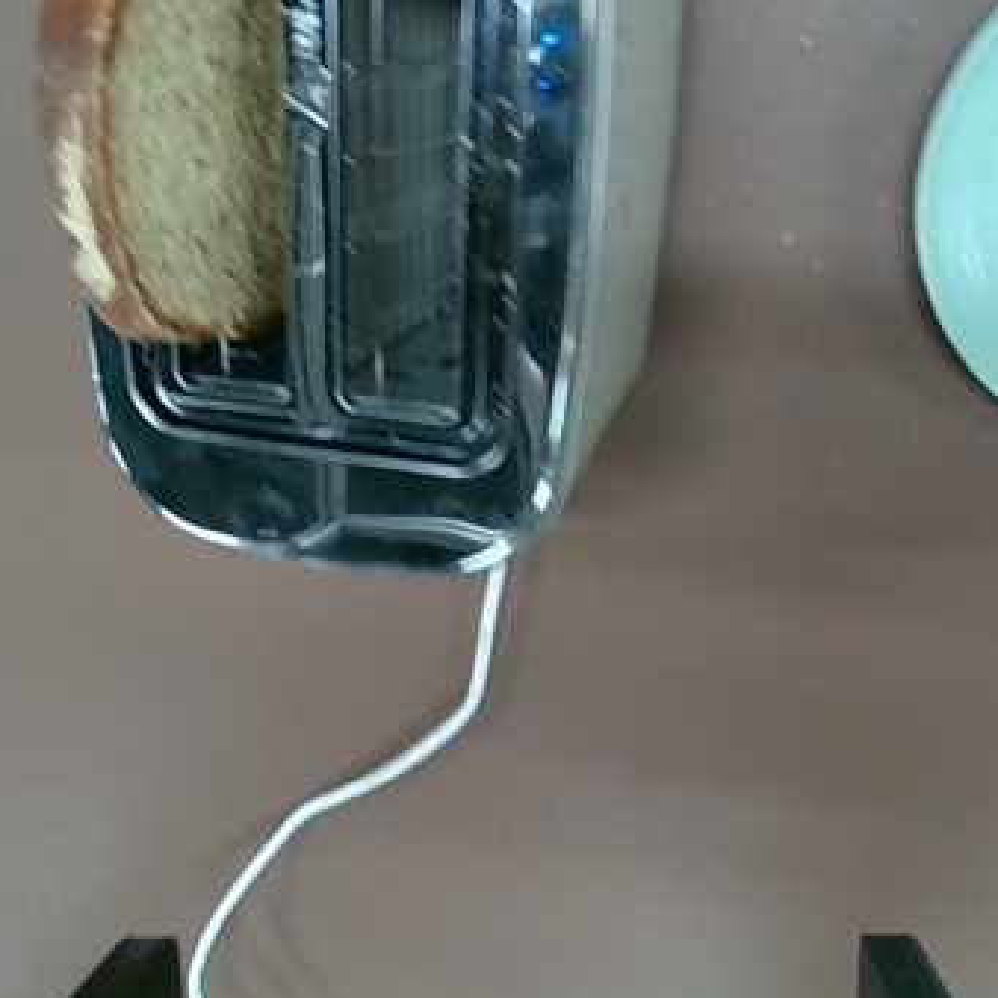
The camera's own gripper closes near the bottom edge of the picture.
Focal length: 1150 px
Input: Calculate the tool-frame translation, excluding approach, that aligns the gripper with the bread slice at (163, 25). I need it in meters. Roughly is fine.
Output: The gripper should go 0.10m left and 0.18m up.
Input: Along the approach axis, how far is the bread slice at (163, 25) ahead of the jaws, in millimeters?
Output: The bread slice at (163, 25) is 134mm ahead.
